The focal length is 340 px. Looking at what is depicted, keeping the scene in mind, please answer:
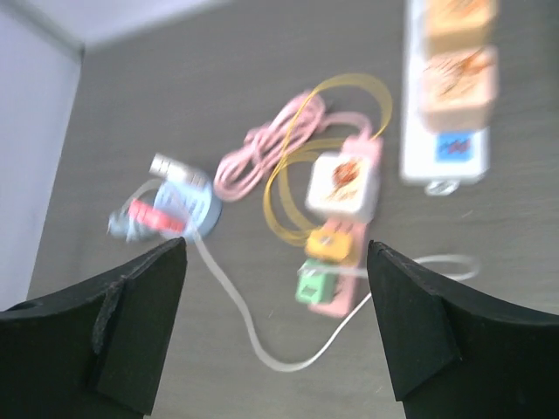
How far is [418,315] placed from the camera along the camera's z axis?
9.4cm

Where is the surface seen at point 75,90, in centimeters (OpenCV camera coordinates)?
(-44.5, -25.7, 73.4)

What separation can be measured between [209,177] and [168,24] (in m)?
0.360

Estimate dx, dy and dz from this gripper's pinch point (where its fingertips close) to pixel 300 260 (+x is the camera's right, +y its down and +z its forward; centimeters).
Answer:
(2.7, 4.5, 27.1)

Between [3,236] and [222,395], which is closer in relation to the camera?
[222,395]

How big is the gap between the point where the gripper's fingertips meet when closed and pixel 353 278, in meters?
0.237

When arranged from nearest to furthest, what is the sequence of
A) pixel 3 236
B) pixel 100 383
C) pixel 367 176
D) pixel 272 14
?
pixel 100 383, pixel 367 176, pixel 272 14, pixel 3 236

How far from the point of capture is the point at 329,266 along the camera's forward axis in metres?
0.348

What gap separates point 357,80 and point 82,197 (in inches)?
20.54

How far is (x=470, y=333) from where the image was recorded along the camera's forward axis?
69mm

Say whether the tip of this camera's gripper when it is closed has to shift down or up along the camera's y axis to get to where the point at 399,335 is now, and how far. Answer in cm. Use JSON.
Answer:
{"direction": "down", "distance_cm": 2.3}

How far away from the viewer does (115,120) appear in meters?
0.646

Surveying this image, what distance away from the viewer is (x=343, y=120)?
1.443ft

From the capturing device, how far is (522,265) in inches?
12.79

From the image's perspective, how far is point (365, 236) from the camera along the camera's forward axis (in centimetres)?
38.8

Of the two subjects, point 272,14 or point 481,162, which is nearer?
point 481,162

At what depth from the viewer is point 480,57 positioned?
30.3 centimetres

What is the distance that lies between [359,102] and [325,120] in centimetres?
5.1

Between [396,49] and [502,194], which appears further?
[396,49]

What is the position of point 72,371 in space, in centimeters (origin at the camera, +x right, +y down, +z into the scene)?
(-4.3, 3.4, 7.0)

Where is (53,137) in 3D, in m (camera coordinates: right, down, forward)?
(-0.504, -0.159, 0.752)

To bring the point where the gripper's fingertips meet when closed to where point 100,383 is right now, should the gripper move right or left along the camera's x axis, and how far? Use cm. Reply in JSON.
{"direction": "left", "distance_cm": 4.0}

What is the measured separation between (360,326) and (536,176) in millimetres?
236

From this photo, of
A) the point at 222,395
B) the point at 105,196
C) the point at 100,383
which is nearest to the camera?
the point at 100,383

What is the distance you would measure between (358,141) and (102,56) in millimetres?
624

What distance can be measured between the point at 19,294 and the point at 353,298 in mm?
679

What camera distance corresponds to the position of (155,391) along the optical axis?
0.119 metres
